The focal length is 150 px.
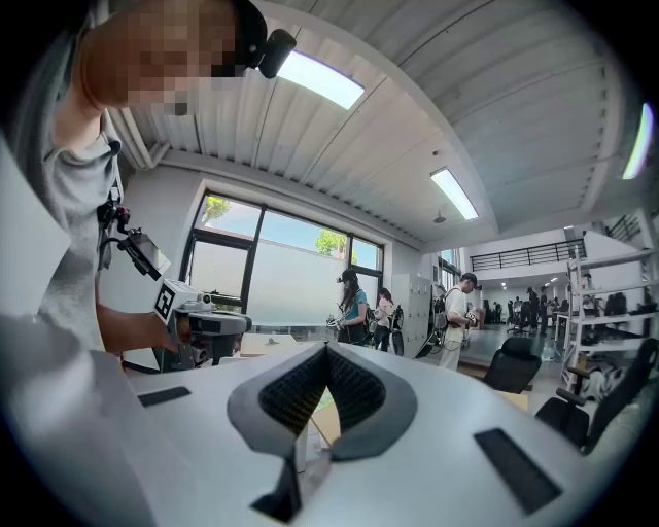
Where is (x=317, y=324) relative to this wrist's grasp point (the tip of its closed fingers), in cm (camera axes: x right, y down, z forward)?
(-18.1, 97.6, 245.6)

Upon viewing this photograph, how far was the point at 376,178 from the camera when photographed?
189.3cm

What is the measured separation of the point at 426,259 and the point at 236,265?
4421 millimetres

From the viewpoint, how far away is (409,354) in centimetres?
248.4

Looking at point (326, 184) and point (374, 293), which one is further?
point (374, 293)

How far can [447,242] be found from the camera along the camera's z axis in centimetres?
306.7

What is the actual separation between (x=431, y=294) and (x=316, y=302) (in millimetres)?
2910

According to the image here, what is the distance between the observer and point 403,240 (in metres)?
3.250

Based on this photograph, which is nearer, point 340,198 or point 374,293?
point 340,198

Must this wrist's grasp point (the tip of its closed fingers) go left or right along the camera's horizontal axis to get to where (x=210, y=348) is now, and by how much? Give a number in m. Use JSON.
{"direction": "left", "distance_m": 0.202}

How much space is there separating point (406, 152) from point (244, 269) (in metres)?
2.525

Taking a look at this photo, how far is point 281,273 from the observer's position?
92.79 inches

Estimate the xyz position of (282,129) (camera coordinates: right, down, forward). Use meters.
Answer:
(-0.479, -1.414, 1.286)

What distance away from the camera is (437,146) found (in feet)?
3.985

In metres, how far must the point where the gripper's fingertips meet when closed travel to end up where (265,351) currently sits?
1.478

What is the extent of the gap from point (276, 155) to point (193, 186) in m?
1.185

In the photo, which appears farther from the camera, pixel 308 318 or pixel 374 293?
pixel 374 293

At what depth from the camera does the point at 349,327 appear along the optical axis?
5.659ft

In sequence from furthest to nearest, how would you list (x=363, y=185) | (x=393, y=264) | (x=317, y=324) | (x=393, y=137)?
(x=393, y=264), (x=317, y=324), (x=363, y=185), (x=393, y=137)

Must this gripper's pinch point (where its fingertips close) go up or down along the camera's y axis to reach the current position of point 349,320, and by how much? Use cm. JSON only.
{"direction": "down", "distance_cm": 59.7}

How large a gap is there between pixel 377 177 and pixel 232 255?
7.439 feet

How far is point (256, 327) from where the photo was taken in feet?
6.813

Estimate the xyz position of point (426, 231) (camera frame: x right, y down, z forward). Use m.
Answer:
(2.175, -0.747, 3.085)

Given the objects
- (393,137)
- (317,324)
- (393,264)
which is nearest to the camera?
(393,137)

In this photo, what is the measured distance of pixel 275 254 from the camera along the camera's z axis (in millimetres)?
2339

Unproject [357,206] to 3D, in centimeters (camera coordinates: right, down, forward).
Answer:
(51.0, -102.3, 260.9)

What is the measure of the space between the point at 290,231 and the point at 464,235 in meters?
3.531
